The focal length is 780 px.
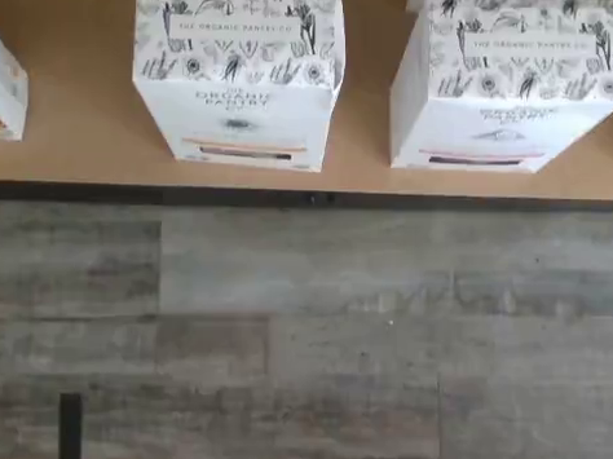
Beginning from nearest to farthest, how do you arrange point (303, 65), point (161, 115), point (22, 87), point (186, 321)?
1. point (303, 65)
2. point (161, 115)
3. point (22, 87)
4. point (186, 321)

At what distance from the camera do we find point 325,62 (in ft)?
1.518

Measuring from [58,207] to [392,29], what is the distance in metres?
0.334

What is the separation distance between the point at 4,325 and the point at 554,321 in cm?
48.4

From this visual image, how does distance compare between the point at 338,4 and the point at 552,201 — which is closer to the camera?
the point at 338,4

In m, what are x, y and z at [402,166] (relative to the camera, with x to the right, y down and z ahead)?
(0.079, -0.052, 0.638)

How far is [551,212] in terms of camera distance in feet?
2.336

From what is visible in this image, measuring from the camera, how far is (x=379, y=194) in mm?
655

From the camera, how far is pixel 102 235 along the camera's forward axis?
702 millimetres

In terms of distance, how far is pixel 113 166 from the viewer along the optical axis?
63.9cm

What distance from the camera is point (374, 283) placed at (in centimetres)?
69.7

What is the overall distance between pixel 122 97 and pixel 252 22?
222 millimetres

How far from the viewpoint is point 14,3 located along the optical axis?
2.170 ft

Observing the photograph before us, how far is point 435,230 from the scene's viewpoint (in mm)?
709

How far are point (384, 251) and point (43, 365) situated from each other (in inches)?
12.43

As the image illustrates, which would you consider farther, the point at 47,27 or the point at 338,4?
the point at 47,27

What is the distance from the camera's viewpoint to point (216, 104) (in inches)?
19.42

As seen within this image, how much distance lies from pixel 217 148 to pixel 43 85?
0.170 meters

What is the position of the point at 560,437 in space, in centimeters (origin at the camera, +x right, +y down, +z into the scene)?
(22.0, 18.0, 67.3)

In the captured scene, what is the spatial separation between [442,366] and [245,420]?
7.08 inches

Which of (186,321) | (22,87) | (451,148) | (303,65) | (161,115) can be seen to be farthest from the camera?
(186,321)

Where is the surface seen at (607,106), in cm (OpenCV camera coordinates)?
(18.3, -7.5, 47.9)

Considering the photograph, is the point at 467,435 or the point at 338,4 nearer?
the point at 338,4
